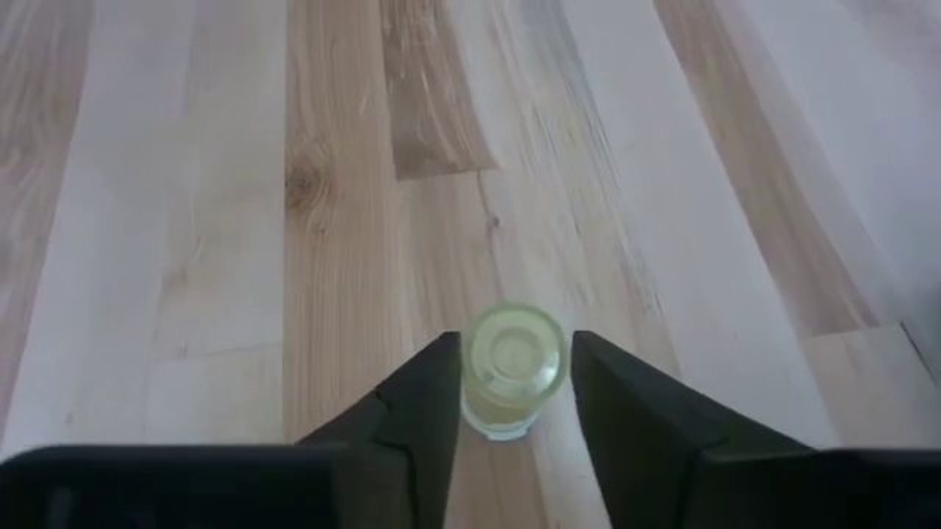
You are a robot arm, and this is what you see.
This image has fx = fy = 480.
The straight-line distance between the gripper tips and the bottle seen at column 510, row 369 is 0.009 meters.
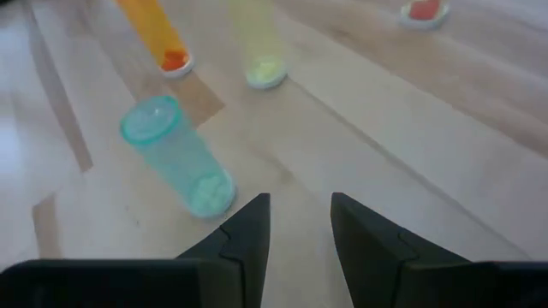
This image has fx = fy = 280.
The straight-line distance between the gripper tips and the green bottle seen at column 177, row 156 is 0.050 meters.
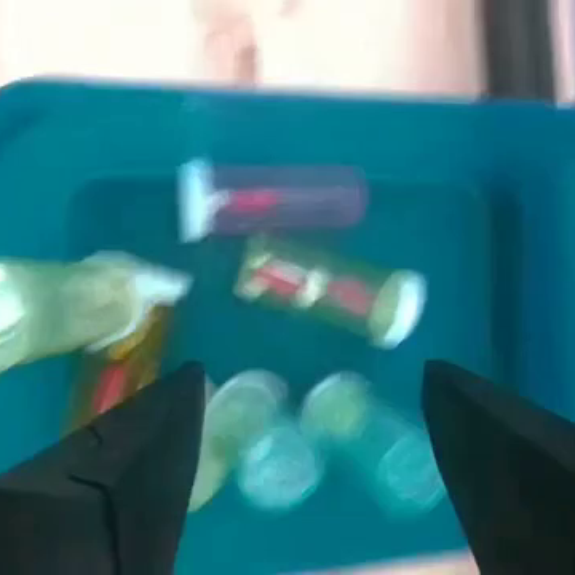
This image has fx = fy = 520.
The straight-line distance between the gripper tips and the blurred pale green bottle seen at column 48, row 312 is 0.061 meters.
